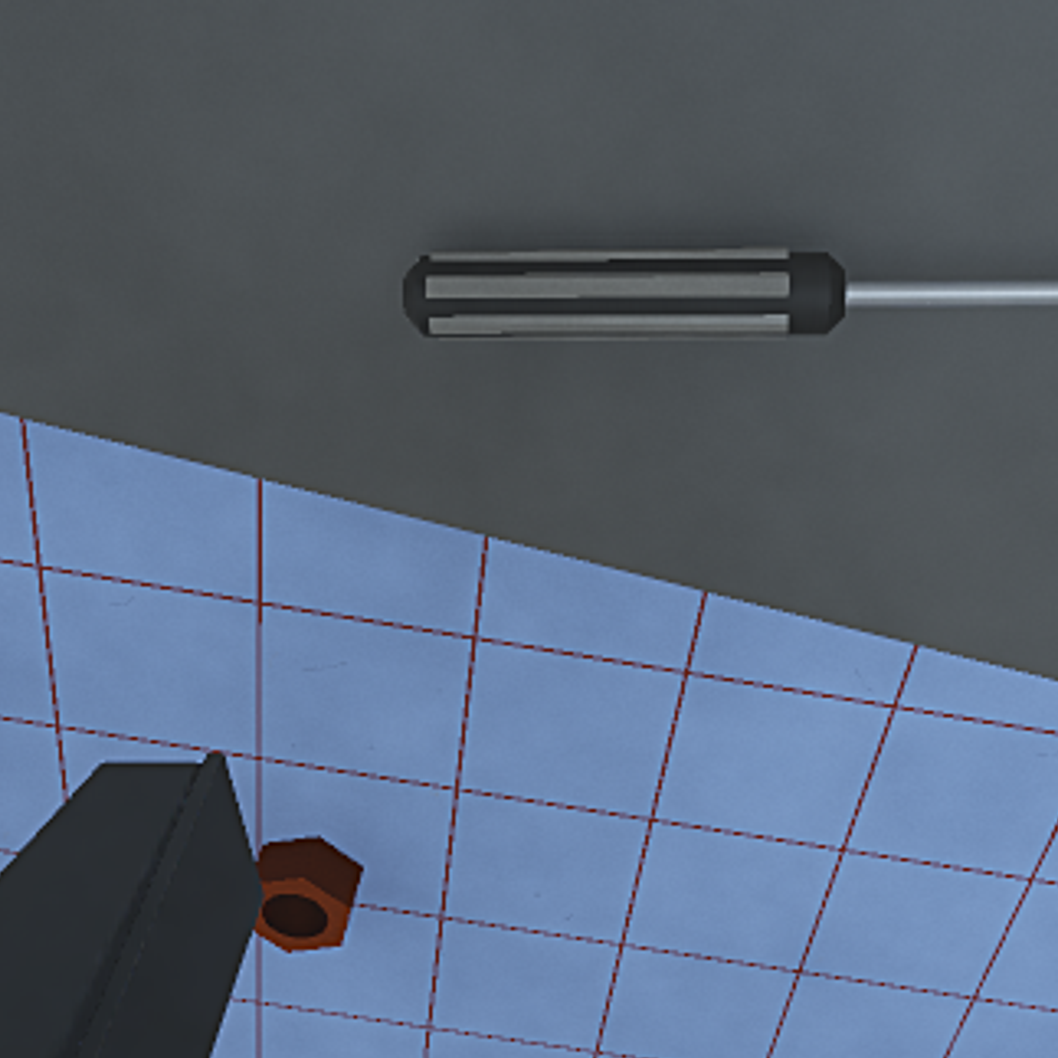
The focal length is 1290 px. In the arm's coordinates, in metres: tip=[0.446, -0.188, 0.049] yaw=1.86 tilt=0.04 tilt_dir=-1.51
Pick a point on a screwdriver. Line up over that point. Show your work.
Screwdriver: pixel (718, 293)
Where the gripper would land: (718, 198)
Offset right in the image ≈ 0.000 m
Offset up in the image ≈ -0.011 m
Image right, in the arm's axes = (cos(yaw), sin(yaw)) = (cos(1.86), sin(1.86)) = (-0.285, 0.958)
Image up, in the arm's axes = (-sin(yaw), cos(yaw)) = (-0.958, -0.285)
Move = offset right × image right + offset up × image up = 0.000 × (-0.285, 0.958) + (-0.011) × (-0.958, -0.285) = (0.011, 0.003) m
New position = tip + move = (0.446, -0.188) + (0.011, 0.003) = (0.457, -0.185) m
Distance to move = √(0.011² + 0.003²) = 0.011 m
Lined up to begin with (within 0.02 m)? 0.011 < 0.02, so yes
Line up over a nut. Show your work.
Nut: pixel (316, 879)
Where the gripper would land: (718, 198)
Offset right in the image ≈ -0.098 m
Offset up in the image ≈ -0.168 m
Image right, in the arm's axes = (cos(yaw), sin(yaw)) = (cos(1.86), sin(1.86)) = (-0.285, 0.958)
Image up, in the arm's axes = (-sin(yaw), cos(yaw)) = (-0.958, -0.285)
Move = offset right × image right + offset up × image up = -0.098 × (-0.285, 0.958) + (-0.168) × (-0.958, -0.285) = (0.189, -0.046) m
New position = tip + move = (0.446, -0.188) + (0.189, -0.046) = (0.635, -0.234) m
Distance to move = √(0.189² + (-0.046)²) = 0.195 m
Lined up to begin with (within 0.02 m)? 0.195 ≥ 0.02, so no
